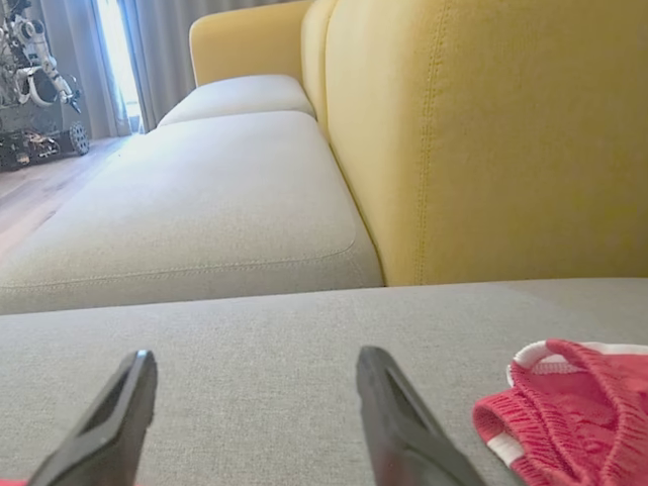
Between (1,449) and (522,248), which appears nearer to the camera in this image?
(1,449)

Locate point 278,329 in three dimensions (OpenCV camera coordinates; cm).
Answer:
(-3.7, 7.0, 40.1)

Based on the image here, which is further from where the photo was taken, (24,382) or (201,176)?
(201,176)

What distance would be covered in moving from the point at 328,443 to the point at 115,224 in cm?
56.9

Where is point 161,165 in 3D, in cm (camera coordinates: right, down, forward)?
(-34.0, -16.3, 104.2)

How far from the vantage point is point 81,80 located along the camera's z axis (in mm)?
3544

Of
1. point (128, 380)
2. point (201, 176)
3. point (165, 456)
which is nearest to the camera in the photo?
point (128, 380)

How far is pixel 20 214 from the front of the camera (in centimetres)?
211.3

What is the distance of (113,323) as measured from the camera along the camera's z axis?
431 mm

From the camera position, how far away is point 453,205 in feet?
1.921

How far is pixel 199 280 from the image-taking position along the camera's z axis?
63.6 cm

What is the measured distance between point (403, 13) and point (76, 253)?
1.653ft

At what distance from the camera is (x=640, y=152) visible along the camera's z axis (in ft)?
1.869

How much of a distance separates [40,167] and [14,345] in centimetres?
300.2

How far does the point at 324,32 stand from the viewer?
1620 millimetres

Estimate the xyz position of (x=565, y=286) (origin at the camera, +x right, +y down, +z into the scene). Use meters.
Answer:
(0.219, 0.042, 0.488)

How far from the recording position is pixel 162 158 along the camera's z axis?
3.609ft

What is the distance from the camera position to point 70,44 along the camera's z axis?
346.7cm

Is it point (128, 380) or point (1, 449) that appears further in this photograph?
point (1, 449)

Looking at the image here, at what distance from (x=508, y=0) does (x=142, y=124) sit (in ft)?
11.794

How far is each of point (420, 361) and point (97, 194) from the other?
2.429 feet

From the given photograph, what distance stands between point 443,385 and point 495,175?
309 millimetres

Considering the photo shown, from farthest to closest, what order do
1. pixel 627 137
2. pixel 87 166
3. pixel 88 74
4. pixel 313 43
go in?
pixel 88 74 → pixel 87 166 → pixel 313 43 → pixel 627 137
